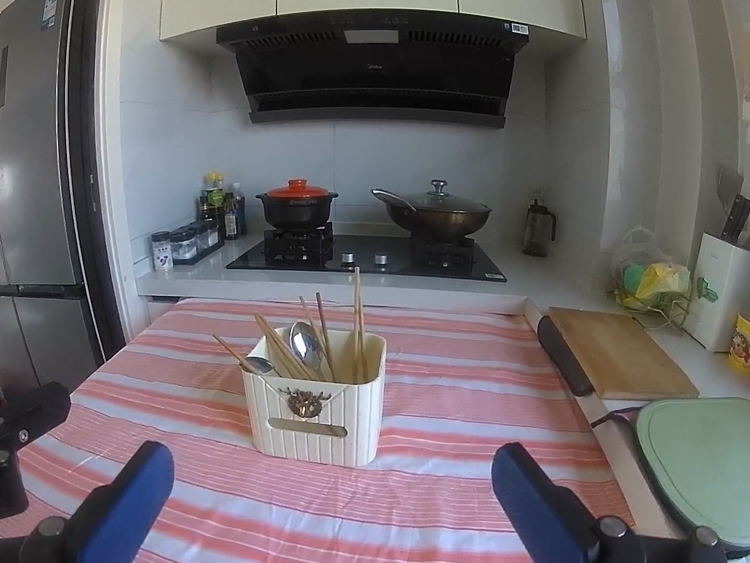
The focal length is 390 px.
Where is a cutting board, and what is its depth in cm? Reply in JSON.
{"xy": [623, 363], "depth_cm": 50.4}
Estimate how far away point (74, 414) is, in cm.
52.8
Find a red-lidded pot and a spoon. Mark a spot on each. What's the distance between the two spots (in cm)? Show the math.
Red-lidded pot: pixel (300, 206), depth ≈ 107.7 cm
Spoon: pixel (304, 343), depth ≈ 51.6 cm
Offset across the image ≈ 37.4 cm
Depth offset = 107.7 - 51.6 = 56.1 cm
Distance = √(offset across the image² + depth offset²) = √(37.4² + 56.1²) = 67.4 cm
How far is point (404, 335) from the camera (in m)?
0.775
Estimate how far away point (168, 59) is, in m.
0.937
